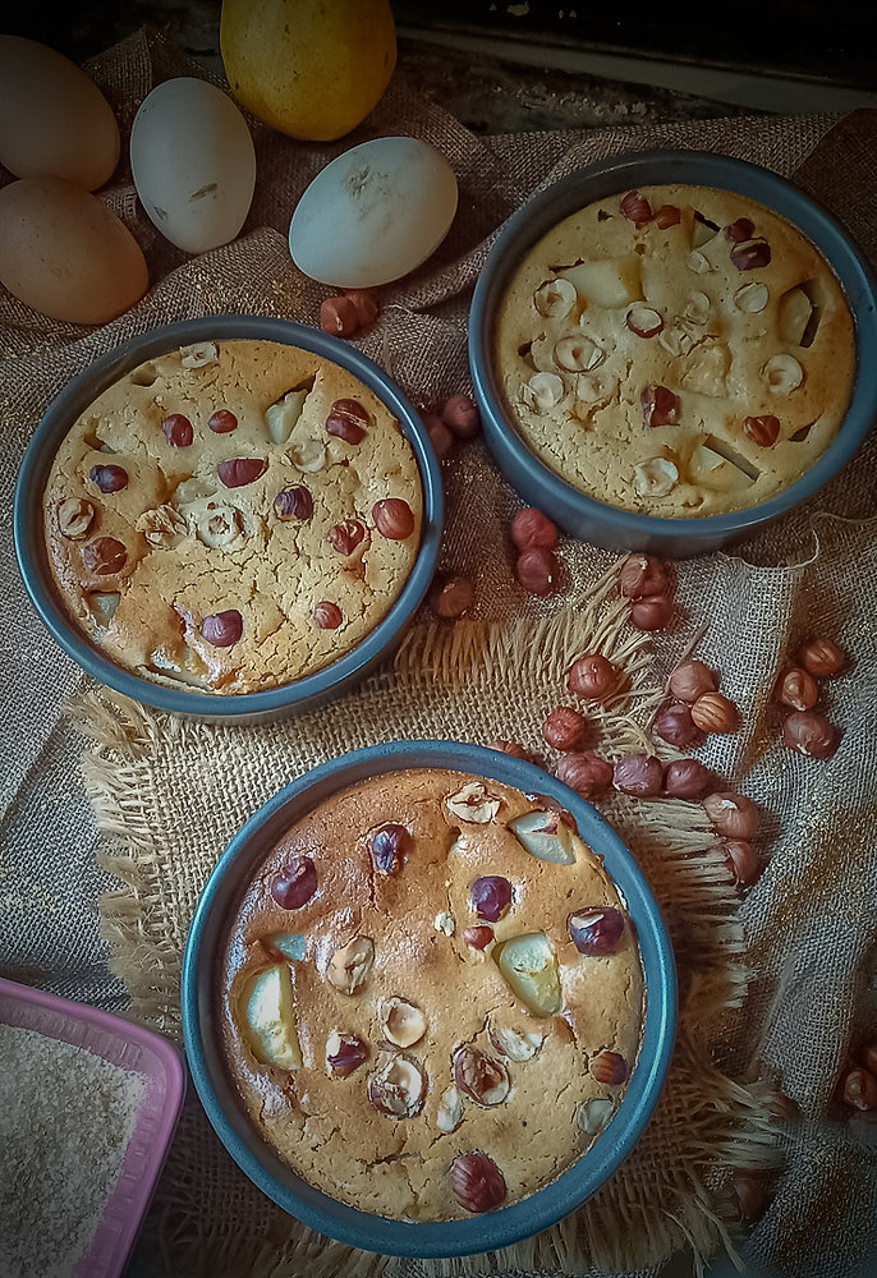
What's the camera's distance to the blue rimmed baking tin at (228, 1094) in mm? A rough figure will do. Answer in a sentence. From where the picture was taken, the blue rimmed baking tin at (228, 1094) is about 437 millimetres away.
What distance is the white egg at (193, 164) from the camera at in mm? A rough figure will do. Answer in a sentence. The distance from the camera to the white egg at (193, 164) is 497 millimetres.
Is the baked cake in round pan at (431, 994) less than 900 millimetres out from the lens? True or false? true
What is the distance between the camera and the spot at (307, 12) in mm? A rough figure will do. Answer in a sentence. The spot at (307, 12) is at a depth of 491 millimetres.
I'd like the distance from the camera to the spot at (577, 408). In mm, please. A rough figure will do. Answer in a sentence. The z-distance from the camera to the spot at (577, 408) is 495 millimetres.
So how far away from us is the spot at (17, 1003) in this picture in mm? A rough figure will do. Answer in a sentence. Along the camera's viewing axis, the spot at (17, 1003) is 459 millimetres out.
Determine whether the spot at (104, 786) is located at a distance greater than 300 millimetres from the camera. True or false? true
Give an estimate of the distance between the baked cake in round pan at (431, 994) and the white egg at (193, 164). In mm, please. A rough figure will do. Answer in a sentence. A straight line from the baked cake in round pan at (431, 994) to the white egg at (193, 164) would be 246 millimetres long.
